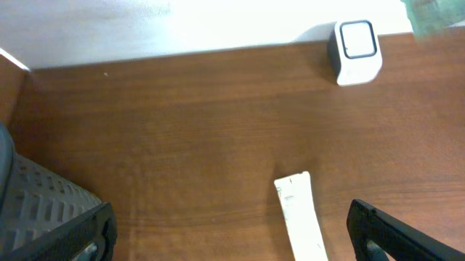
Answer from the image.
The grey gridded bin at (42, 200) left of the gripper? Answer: Yes.
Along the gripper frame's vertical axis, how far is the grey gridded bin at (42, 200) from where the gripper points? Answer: The gripper should go 12.3cm down.
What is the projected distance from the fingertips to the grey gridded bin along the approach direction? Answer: I'd say 14.0cm.
